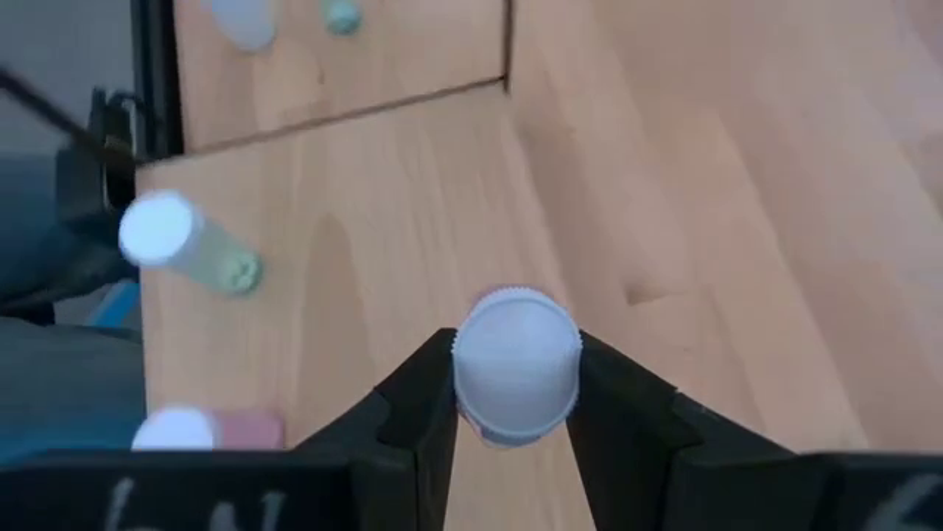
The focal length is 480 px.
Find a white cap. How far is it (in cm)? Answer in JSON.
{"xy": [519, 344], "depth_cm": 9.1}
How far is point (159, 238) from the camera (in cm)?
16.8
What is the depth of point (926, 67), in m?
0.290
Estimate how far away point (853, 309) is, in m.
0.256
